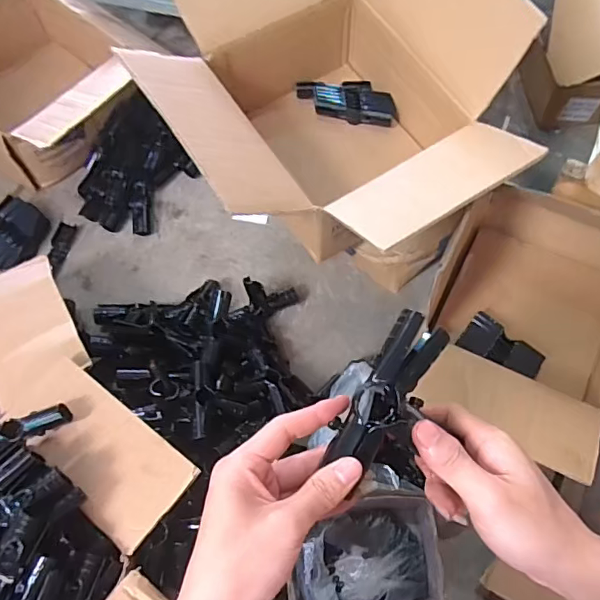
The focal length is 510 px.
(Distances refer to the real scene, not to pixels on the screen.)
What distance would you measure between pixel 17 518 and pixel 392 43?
837mm

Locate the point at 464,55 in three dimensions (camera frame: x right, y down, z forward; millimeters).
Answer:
(233, -323, 773)

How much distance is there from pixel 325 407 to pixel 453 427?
0.290 feet

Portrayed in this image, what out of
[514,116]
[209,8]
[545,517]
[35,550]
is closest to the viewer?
[545,517]

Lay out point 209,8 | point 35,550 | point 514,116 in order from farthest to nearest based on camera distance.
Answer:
point 514,116
point 209,8
point 35,550

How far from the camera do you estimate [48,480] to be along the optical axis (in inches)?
22.98

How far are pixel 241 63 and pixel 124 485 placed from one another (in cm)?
64.8

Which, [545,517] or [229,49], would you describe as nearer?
[545,517]

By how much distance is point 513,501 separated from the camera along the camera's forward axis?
270 mm

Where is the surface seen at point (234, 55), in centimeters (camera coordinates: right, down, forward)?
(-9.1, -34.6, 85.9)

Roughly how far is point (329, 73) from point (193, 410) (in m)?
0.65

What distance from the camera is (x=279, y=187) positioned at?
0.68 meters

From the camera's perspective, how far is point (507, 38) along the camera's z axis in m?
0.72

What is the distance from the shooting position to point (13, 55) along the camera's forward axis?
1.25 m

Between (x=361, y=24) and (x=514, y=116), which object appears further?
(x=514, y=116)

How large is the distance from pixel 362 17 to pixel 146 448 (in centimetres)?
73.5

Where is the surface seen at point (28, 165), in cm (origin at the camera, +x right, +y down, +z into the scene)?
(-49.6, -22.7, 105.0)

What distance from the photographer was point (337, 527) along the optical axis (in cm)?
66.4

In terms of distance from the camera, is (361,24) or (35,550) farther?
(361,24)

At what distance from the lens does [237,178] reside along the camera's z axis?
0.66 m

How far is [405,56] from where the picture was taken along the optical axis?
852 millimetres

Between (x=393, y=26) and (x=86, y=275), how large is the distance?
25.96 inches

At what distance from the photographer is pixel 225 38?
2.757ft
